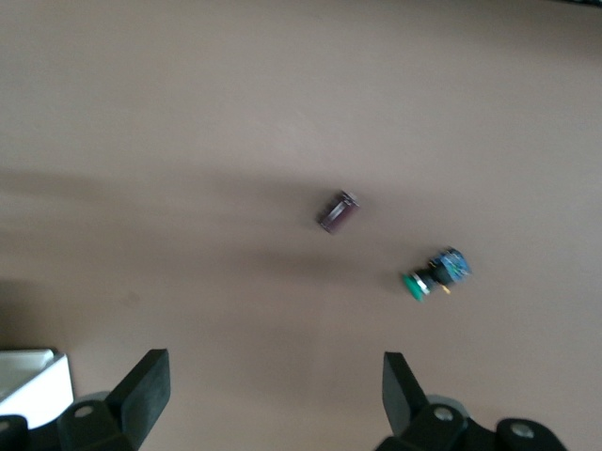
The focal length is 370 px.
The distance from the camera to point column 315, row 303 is 20 inches.
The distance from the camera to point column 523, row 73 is 17 inches.
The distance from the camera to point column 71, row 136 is 19 inches.
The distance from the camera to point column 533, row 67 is 17 inches.
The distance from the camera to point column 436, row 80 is 17 inches.
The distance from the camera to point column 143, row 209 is 19 inches.
